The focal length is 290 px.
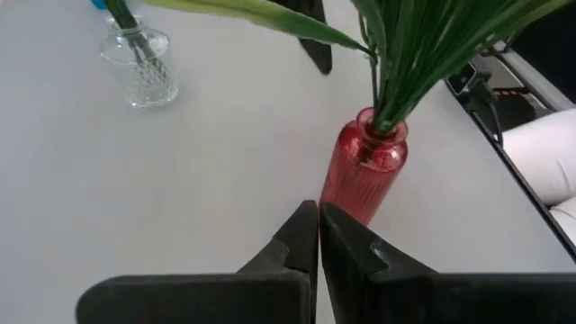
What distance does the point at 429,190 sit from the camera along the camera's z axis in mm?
340

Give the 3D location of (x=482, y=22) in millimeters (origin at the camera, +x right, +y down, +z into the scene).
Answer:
(75, -56, 113)

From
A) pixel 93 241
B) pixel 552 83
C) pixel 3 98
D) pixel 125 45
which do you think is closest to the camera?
pixel 93 241

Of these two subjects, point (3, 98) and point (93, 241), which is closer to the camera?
point (93, 241)

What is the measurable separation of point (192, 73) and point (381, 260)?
428mm

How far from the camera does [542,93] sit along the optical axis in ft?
6.82

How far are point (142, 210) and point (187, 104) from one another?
0.16m

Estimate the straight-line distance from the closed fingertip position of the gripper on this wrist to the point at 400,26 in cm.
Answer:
8.8

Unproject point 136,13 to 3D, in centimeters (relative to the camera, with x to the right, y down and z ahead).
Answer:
(-27.4, -26.9, 51.3)

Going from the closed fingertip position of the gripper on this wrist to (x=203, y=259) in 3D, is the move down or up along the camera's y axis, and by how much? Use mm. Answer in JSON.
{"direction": "down", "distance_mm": 68}

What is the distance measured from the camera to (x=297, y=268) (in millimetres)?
60

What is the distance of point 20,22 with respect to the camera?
0.47m

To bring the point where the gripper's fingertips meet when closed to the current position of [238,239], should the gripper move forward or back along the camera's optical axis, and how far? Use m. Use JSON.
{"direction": "forward", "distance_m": 0.172}

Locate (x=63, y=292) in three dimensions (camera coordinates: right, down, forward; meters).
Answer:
(-0.190, 0.106, 0.241)

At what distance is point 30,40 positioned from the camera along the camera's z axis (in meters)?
0.44

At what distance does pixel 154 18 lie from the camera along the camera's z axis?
508mm

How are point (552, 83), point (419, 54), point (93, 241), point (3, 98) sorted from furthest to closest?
point (552, 83) > point (3, 98) > point (93, 241) > point (419, 54)

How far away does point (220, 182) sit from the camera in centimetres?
31.9

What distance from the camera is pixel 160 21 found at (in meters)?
0.51

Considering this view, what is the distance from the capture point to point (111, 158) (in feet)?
1.06

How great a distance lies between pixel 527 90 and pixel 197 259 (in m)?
2.73

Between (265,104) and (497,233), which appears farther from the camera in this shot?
(265,104)

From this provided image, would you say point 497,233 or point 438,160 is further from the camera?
point 438,160

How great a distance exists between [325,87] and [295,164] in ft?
0.50

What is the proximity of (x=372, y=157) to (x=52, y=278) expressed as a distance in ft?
0.93

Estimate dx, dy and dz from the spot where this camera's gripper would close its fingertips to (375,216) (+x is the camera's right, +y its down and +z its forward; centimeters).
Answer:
(8.1, 3.6, 20.4)

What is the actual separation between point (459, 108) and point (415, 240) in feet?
0.81
